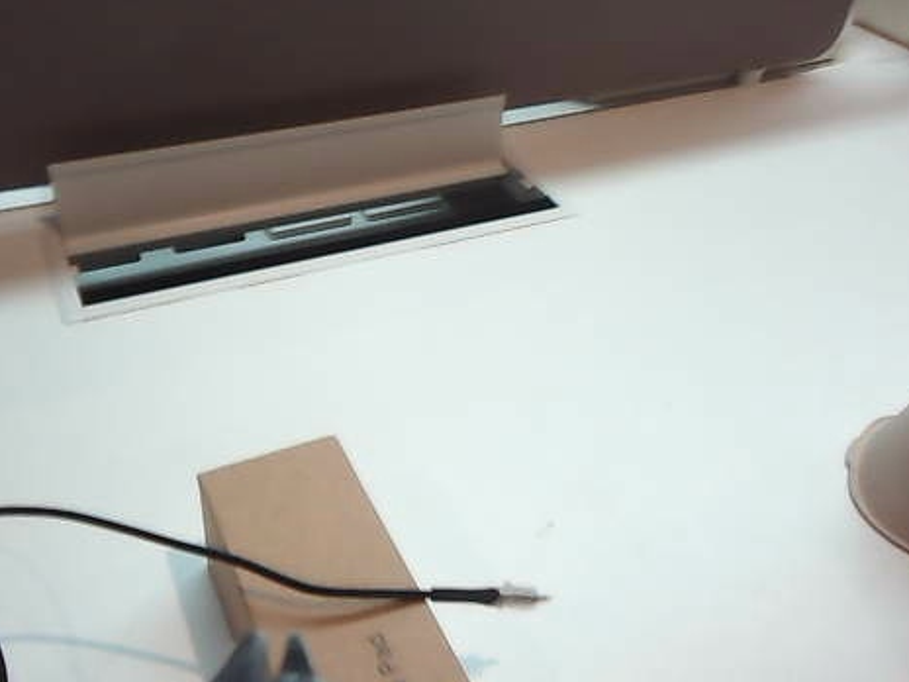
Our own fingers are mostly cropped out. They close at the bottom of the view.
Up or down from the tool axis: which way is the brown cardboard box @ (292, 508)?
Down.

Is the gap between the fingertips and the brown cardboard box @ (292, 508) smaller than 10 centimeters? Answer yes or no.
No.

